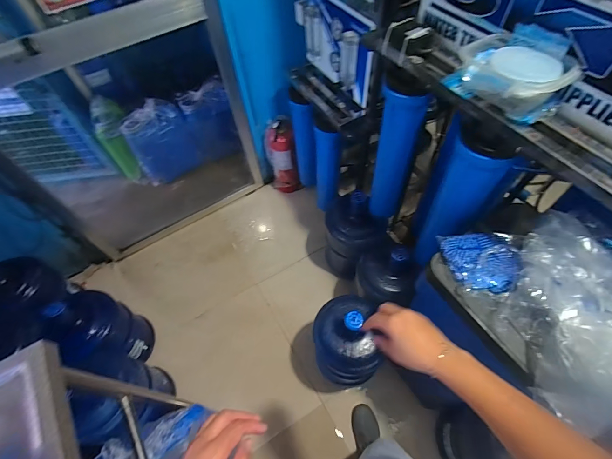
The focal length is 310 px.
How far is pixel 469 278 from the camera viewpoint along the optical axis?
0.64 m

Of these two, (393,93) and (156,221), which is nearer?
(393,93)

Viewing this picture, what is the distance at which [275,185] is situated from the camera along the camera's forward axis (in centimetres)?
178.9

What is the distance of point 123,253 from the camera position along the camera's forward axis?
166.7cm

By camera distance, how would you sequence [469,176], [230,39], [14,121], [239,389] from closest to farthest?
1. [469,176]
2. [230,39]
3. [239,389]
4. [14,121]

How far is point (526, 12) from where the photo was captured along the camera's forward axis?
0.56 metres

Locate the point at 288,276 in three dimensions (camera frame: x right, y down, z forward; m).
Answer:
(-0.088, 0.237, 1.574)

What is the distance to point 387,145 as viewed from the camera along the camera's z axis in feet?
2.96

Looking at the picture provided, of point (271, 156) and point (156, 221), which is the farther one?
point (156, 221)

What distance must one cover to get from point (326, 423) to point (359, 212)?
0.84m

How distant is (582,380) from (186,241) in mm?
1596

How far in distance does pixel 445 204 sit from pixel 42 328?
144.3cm

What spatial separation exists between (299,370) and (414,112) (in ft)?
3.69

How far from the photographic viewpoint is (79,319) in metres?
1.09

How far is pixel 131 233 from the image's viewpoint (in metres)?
1.70

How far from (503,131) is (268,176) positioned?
136.5 centimetres

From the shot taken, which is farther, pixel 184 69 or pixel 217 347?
pixel 184 69

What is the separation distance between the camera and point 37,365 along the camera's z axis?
0.53m

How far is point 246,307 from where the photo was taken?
4.934 feet

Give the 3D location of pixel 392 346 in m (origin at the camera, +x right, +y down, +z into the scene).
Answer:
(0.126, 0.169, 0.454)

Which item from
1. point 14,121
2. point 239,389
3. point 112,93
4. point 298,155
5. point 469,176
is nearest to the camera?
point 469,176

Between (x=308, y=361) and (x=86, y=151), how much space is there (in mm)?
1849

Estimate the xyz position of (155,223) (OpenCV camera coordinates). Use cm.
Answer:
(-85.2, -3.6, 177.6)
